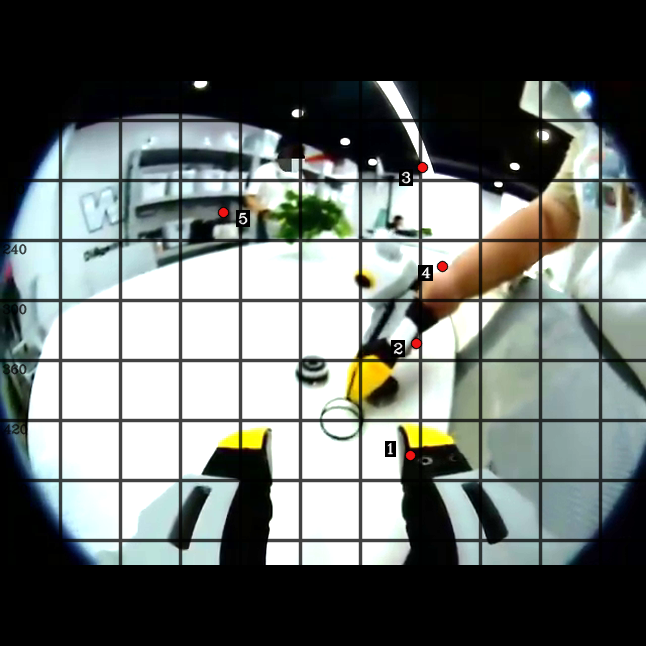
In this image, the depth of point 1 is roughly 8 centimetres.
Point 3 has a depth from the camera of 350 centimetres.
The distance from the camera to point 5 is 217 centimetres.
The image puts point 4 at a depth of 107 centimetres.
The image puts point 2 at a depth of 26 centimetres.
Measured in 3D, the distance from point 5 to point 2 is 282 centimetres.
